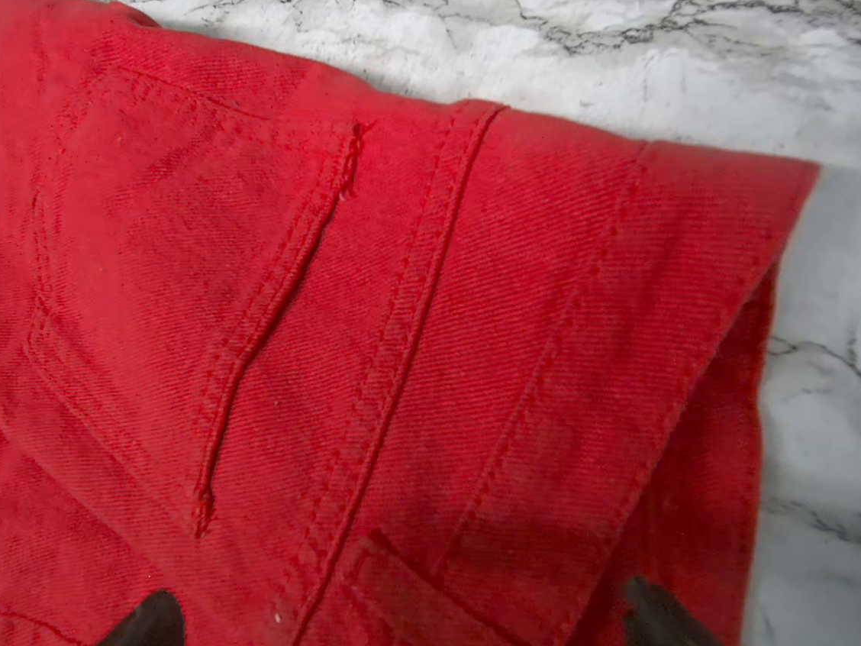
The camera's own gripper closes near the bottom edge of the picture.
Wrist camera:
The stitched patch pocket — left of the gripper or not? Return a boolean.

true

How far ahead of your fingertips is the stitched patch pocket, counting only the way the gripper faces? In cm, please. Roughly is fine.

10 centimeters

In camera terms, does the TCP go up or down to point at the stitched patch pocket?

up

